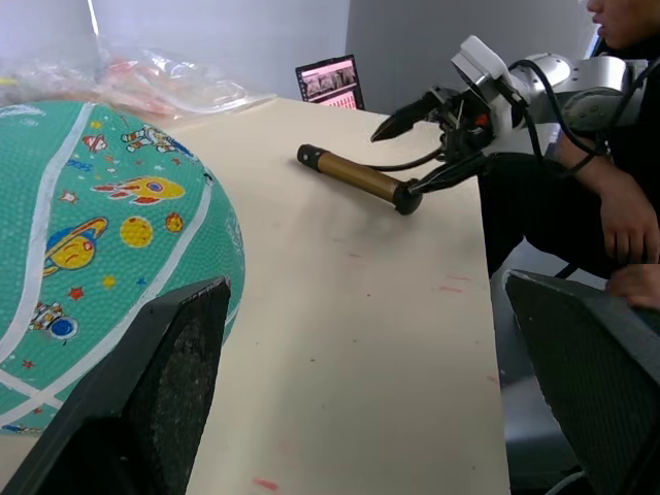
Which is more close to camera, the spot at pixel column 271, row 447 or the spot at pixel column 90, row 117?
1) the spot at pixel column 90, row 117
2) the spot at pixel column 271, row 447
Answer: 1
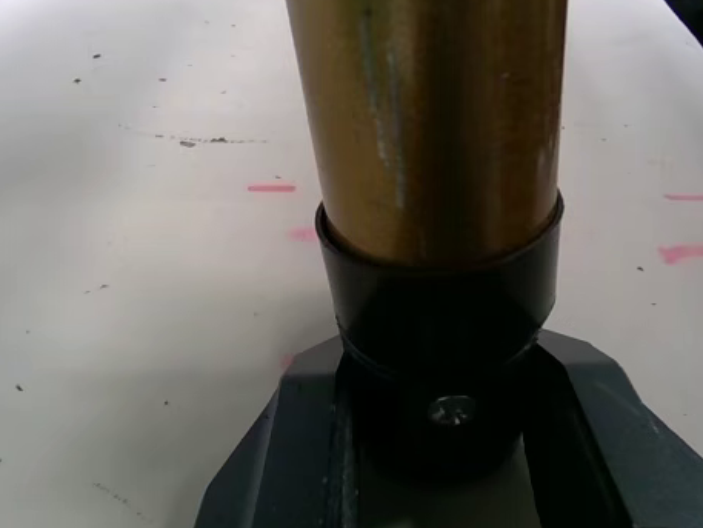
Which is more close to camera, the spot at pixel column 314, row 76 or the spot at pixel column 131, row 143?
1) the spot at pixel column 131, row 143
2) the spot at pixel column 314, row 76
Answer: 2
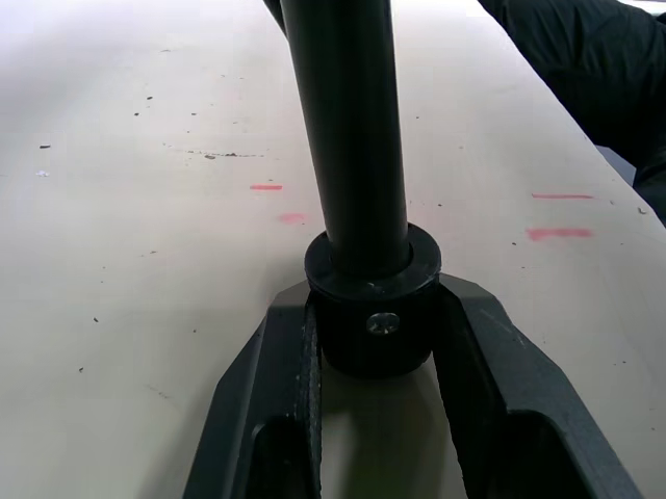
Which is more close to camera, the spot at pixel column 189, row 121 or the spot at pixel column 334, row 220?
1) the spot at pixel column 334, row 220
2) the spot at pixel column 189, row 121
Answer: 1
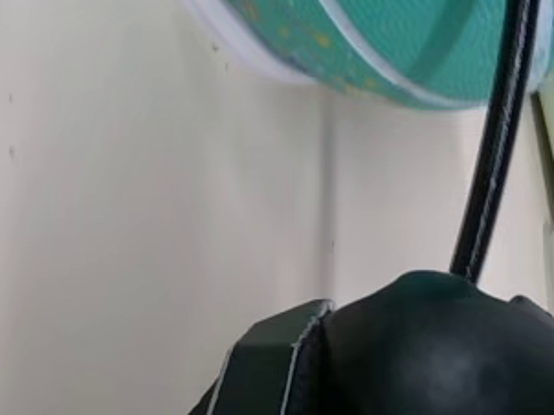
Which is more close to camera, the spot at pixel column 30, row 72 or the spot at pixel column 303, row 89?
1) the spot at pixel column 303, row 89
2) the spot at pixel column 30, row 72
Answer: 2
